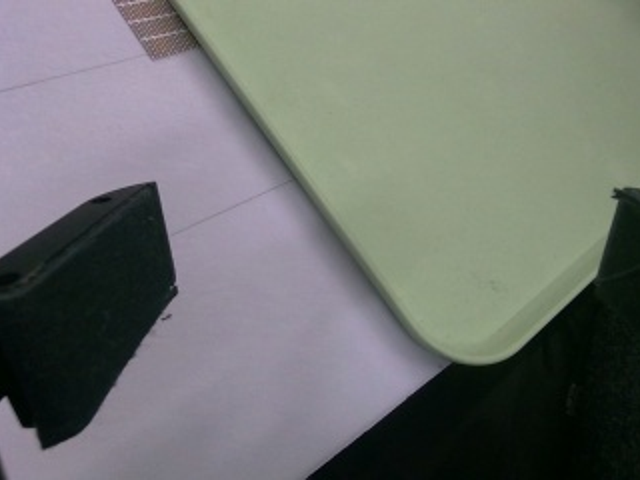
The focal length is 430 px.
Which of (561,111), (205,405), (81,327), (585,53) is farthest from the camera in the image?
(585,53)

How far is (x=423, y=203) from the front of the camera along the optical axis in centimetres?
20.6

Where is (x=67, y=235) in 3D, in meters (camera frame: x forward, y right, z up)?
(0.069, -0.038, 0.001)

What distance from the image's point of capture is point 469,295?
19.0 cm

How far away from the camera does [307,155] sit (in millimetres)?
205

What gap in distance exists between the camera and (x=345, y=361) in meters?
0.172

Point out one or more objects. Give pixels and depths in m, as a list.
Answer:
- green tray (493, 151): 0.229 m

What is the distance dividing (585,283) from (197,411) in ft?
0.583

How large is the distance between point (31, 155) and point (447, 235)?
180 mm

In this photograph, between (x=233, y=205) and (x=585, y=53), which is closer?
(x=233, y=205)

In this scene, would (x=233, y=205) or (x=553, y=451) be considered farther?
(x=553, y=451)

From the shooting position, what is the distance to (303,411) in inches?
6.32

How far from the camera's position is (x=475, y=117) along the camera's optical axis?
9.32 inches

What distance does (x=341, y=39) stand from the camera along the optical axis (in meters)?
0.241

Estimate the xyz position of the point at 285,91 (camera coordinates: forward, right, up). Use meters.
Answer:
(0.218, -0.017, 0.074)

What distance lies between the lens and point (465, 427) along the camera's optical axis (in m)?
0.219

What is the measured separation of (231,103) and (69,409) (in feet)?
0.574

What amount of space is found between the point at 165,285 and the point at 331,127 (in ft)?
0.479
